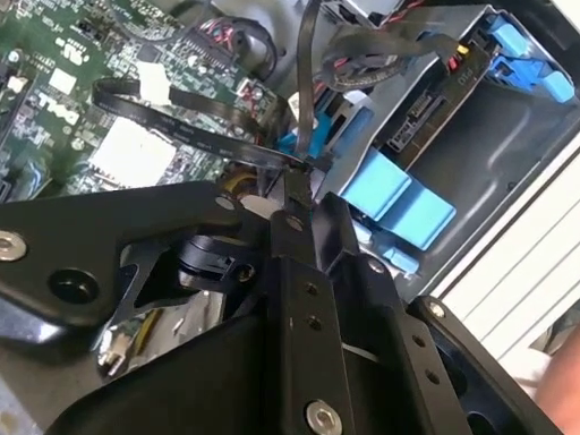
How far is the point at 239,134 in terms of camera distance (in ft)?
1.024

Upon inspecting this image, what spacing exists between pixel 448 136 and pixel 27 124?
27.2cm

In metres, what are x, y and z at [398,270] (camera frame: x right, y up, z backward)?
(0.055, -0.027, -0.225)

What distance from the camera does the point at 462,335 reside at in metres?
0.108

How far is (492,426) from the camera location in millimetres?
93

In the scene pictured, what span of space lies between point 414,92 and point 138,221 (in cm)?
15.7

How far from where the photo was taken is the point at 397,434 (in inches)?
2.96

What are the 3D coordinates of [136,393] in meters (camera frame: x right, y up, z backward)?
(-0.022, -0.025, -0.062)

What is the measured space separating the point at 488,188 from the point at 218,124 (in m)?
0.182

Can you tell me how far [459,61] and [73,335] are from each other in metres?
0.176

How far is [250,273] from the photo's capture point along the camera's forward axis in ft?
0.363

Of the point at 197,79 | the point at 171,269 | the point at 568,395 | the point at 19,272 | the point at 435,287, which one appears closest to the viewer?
the point at 19,272

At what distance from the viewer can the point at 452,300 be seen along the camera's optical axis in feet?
1.440

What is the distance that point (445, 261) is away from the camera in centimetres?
22.3

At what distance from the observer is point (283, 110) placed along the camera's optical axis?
0.310 m

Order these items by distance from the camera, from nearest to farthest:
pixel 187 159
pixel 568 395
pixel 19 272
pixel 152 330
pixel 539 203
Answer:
pixel 19 272, pixel 187 159, pixel 152 330, pixel 539 203, pixel 568 395

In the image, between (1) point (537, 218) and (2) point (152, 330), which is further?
(1) point (537, 218)

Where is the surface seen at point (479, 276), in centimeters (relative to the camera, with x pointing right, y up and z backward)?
(18.5, -5.8, -43.2)

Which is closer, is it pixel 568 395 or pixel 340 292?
pixel 340 292

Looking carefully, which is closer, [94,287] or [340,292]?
[94,287]

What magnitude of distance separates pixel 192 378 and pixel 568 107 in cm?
21.6

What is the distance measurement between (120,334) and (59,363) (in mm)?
330

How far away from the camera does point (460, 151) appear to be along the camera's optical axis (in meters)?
0.261
